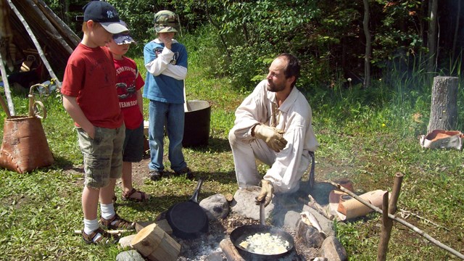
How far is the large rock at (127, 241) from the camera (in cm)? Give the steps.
Opposite edges: (120, 246), (135, 234)
Physical size ≈ 16.3 cm
Apparent size = sqrt((135 - 120)^2 + (246 - 234)^2) = 19 px
Focal length ≈ 410 px
Distance from the camera = focal length * physical size / apparent size = 410 * 16.3 / 19 = 351.7 cm
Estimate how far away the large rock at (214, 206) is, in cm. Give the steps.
Opposite edges: (206, 213), (228, 201)
Physical size ≈ 24.0 cm
Apparent size = sqrt((228 - 206)^2 + (213 - 201)^2) = 25 px
Distance from the camera = focal length * physical size / apparent size = 410 * 24.0 / 25 = 393.6 cm
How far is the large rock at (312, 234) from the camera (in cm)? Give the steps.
Opposite edges: (297, 224), (323, 241)
Physical size ≈ 26.0 cm
Apparent size = sqrt((323 - 297)^2 + (241 - 224)^2) = 31 px
Distance from the camera = focal length * physical size / apparent size = 410 * 26.0 / 31 = 343.9 cm
